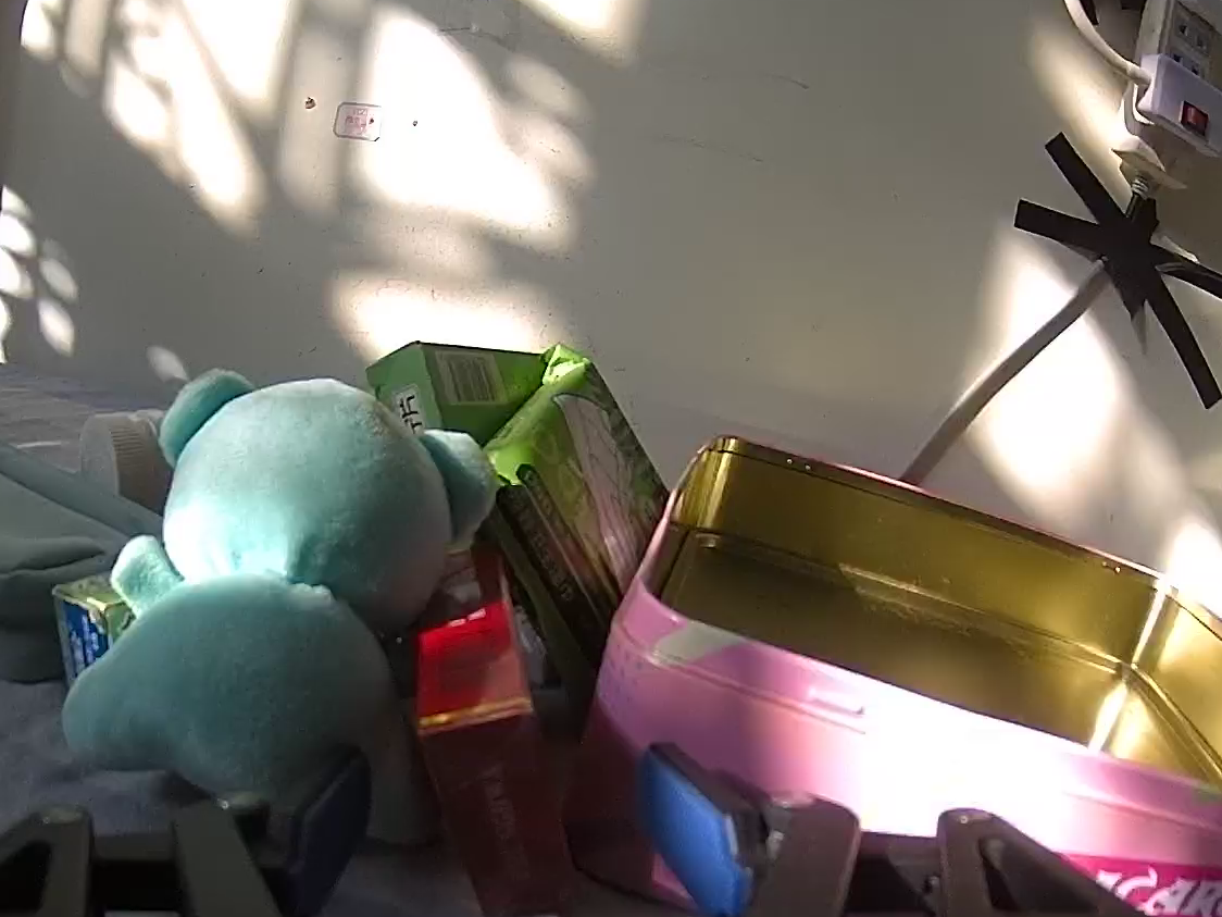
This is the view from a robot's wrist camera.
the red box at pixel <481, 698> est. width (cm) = 2
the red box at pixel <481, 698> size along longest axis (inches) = 3
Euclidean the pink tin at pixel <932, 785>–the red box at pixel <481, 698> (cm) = 10
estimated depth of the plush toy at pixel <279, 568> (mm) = 165
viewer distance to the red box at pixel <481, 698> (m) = 0.15
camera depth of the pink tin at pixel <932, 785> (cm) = 15
